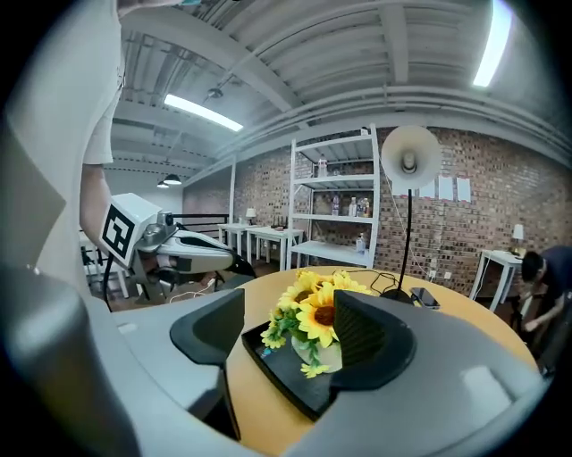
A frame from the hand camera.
Operator: Check whether the camera can see a flower. Yes or no?
Robot: Yes
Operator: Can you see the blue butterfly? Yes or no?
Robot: No
